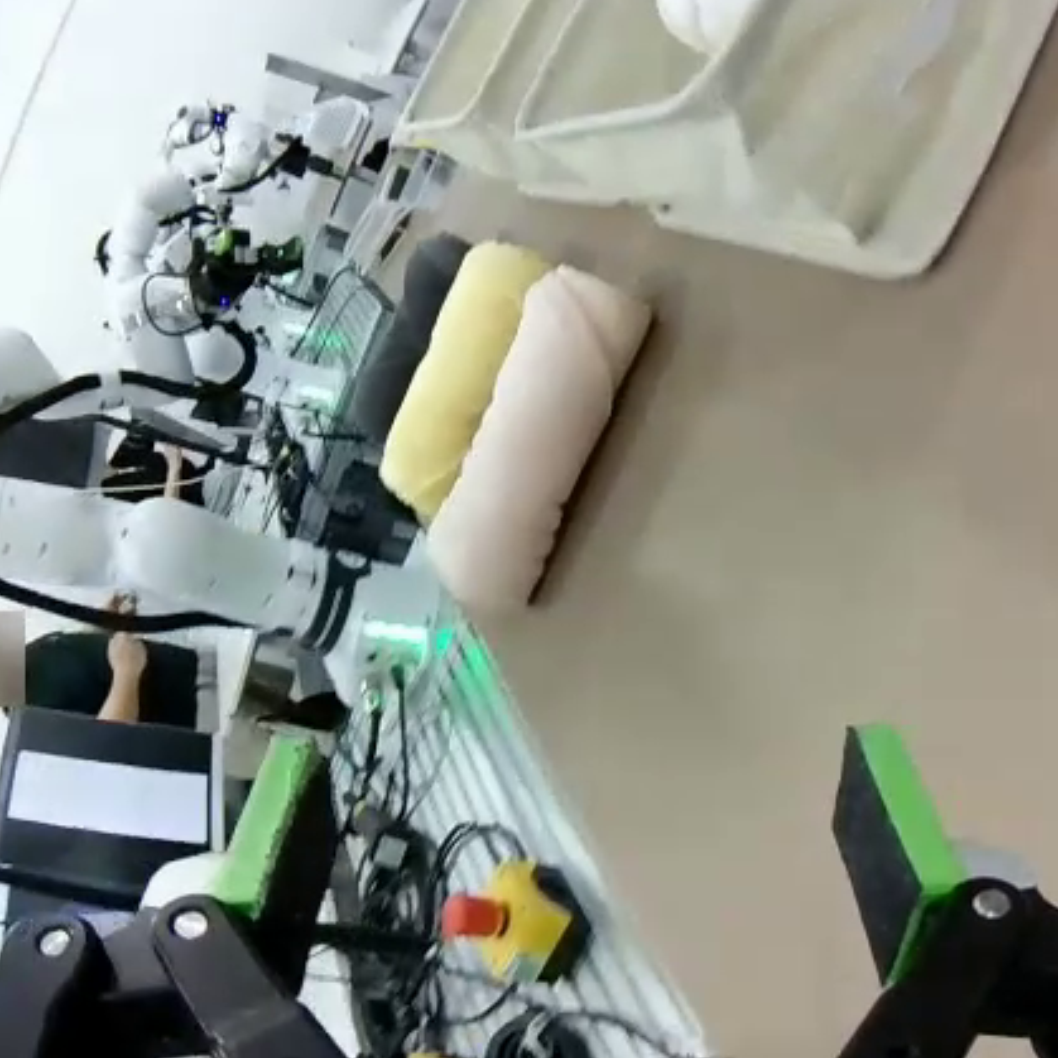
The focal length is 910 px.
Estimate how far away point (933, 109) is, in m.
0.353
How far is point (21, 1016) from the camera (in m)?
0.072
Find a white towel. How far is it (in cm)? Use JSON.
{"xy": [579, 339], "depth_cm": 51.9}
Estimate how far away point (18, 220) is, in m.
3.748
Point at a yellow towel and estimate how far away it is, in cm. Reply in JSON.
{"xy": [450, 395], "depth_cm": 67.6}
